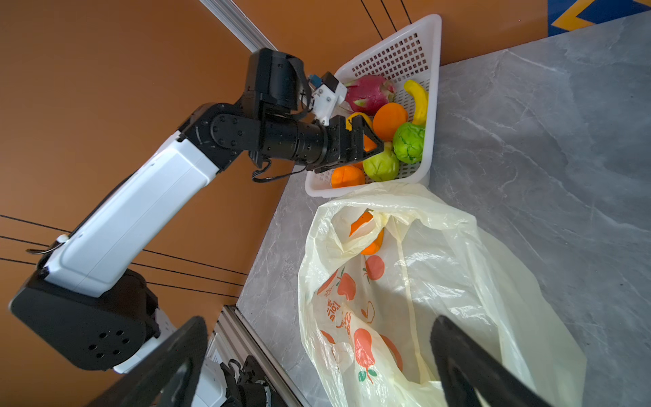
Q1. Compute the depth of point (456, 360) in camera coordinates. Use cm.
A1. 7.9

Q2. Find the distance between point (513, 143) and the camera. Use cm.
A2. 36.2

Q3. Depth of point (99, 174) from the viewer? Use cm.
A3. 51.6

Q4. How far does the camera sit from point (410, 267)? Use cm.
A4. 38.8

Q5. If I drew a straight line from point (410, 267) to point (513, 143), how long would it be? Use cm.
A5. 24.7

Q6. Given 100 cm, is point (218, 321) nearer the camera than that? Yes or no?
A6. Yes.

